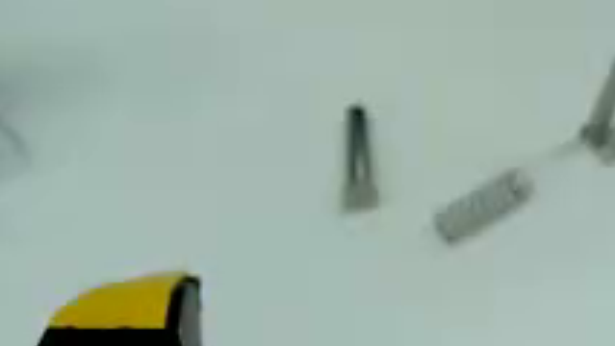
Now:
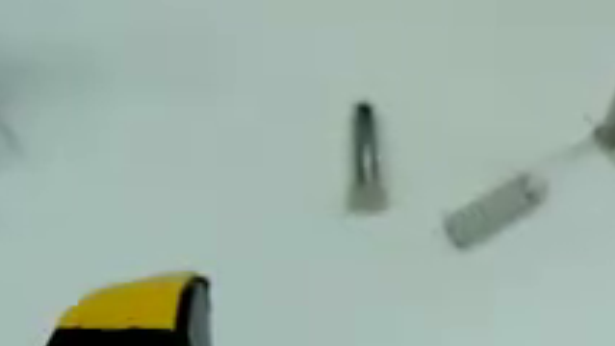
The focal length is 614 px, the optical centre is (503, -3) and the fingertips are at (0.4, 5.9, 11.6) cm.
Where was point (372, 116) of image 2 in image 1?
[366, 119]
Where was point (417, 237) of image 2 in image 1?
[409, 235]
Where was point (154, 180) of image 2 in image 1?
[155, 183]
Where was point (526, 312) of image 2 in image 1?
[516, 305]
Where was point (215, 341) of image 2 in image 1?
[205, 340]
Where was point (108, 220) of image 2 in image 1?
[110, 222]
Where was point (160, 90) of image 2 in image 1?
[161, 97]
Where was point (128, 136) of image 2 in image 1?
[130, 141]
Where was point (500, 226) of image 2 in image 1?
[490, 221]
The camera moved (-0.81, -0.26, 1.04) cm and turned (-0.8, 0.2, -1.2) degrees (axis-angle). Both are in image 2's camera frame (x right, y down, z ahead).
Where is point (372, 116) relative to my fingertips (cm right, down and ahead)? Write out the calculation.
In image 1: (366, 119)
Lens distortion: too large to triangulate
Depth by eye ≈ 29.5 cm
Right of the camera ≈ -6.5 cm
Down from the camera ≈ 5.9 cm
Offset = (right, down, depth) - fingertips = (-6.5, 5.9, 29.5) - (0.4, 5.9, 11.6) = (-6.9, 0.0, 17.9) cm
Between the fingers? no
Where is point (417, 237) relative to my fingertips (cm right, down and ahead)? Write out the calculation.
In image 1: (409, 235)
Lens distortion: noticeable, but triangulation still works here
Without the rotation = (409, 235) rotated by (0.8, -0.2, 1.2) degrees = (402, 223)
Shift in x = 402 - 417 = -15 px
Pixels from centre = 402 - 503 = -101 px
Depth = (focal length × move right - pixels from centre × move ahead) / shift = (614 × (-0.81) - (-101) × 1.04) / (-15) = (-497.34 - (-105.04)) / (-15) = -392.3 / (-15) = 26.2 cm
Right of the camera ≈ -3.9 cm
Down from the camera ≈ 10.9 cm
Offset = (right, down, depth) - fingertips = (-3.9, 10.9, 26.2) - (0.4, 5.9, 11.6) = (-4.3, 5.0, 14.6) cm
Between the fingers? no
